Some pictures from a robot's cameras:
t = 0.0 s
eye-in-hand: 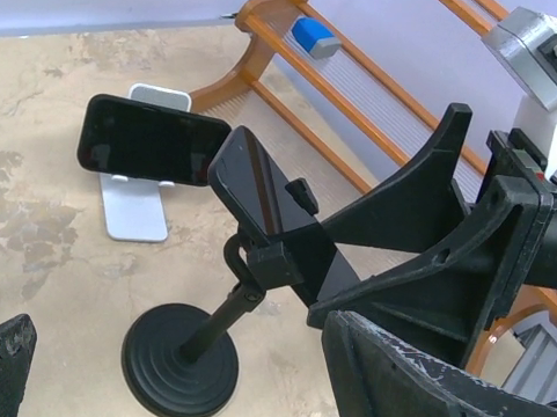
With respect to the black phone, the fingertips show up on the right side of the frame.
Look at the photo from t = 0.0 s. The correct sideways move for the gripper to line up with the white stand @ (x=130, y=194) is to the left.
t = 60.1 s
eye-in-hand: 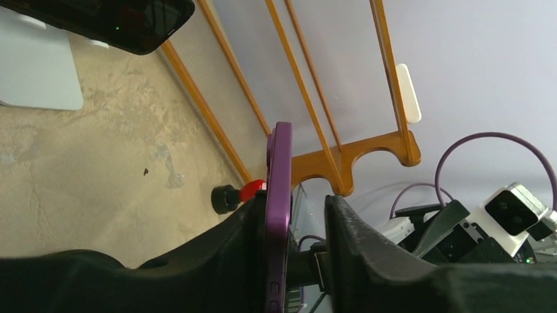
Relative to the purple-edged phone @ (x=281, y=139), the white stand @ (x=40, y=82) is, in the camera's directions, 19.9 cm left, 4.7 cm up and 10.7 cm forward.
